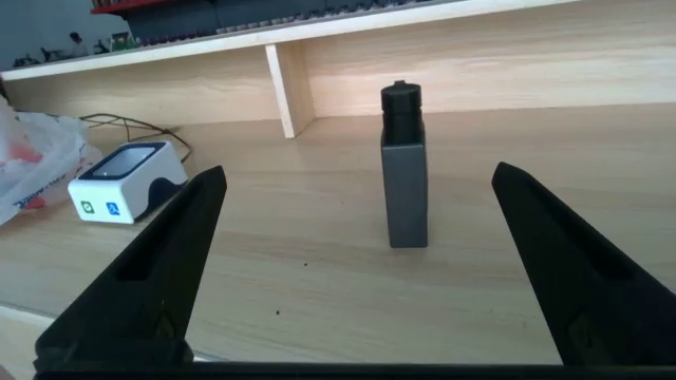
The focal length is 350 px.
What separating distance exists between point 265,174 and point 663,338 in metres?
0.458

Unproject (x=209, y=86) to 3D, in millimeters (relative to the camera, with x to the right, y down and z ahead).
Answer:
(-262, -217, 707)

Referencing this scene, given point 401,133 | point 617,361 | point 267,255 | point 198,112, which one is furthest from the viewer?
point 198,112

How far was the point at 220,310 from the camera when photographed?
284 millimetres

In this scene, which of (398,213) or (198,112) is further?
(198,112)

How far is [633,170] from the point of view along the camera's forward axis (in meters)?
0.358

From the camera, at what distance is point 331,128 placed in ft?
1.972

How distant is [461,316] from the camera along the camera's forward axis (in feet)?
0.797

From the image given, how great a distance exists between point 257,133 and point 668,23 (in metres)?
0.610

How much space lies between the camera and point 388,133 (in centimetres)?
26.4

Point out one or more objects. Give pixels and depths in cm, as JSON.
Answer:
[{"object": "grey bottle", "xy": [405, 182], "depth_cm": 27.0}]

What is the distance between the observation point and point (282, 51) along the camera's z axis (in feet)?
1.797

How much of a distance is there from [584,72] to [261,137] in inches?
20.07

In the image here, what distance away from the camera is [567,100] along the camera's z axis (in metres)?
0.509

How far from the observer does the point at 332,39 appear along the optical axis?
0.579 metres

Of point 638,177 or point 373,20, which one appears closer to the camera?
point 638,177

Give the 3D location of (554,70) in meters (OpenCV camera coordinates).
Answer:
(0.313, -0.174, 0.490)

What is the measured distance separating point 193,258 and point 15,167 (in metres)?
0.531
